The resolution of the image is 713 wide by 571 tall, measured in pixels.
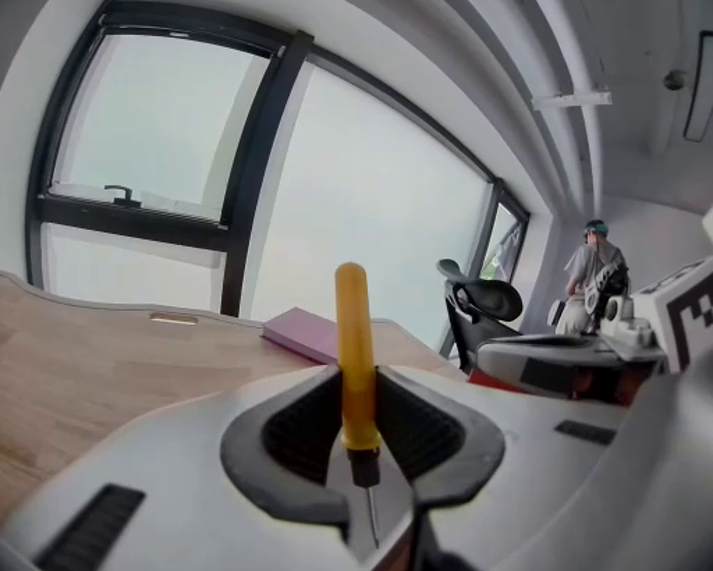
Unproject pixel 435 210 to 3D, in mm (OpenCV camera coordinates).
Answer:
(513, -477, 1257)

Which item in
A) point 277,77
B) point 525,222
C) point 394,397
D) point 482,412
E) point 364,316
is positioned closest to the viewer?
point 482,412

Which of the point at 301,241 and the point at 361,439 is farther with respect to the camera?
the point at 301,241

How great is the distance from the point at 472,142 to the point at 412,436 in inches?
60.34

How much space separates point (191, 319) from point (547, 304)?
3.317 m

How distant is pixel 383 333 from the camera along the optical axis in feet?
2.191

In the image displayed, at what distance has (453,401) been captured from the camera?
66 mm

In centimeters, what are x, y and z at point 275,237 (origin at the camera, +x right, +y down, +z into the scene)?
(-35.2, -20.3, 85.4)

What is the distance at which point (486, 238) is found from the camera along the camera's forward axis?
1.542 metres

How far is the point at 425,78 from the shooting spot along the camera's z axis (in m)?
0.641

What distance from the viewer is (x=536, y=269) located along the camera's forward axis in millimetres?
1869

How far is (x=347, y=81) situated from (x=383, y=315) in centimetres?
131.8

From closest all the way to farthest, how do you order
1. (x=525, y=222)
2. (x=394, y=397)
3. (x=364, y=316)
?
(x=394, y=397) → (x=364, y=316) → (x=525, y=222)

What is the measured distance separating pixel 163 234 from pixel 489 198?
2.076m

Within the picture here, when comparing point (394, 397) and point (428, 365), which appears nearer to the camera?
point (394, 397)

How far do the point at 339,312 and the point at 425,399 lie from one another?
0.060m

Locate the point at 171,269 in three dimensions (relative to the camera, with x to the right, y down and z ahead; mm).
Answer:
(-716, -46, 661)

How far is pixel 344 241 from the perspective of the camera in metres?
1.023

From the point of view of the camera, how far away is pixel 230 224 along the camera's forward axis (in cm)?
66.7

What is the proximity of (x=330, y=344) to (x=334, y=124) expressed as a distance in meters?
0.919

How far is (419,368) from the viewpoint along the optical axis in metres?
0.511

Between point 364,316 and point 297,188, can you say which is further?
point 297,188

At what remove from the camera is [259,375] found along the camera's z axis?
1.165 ft
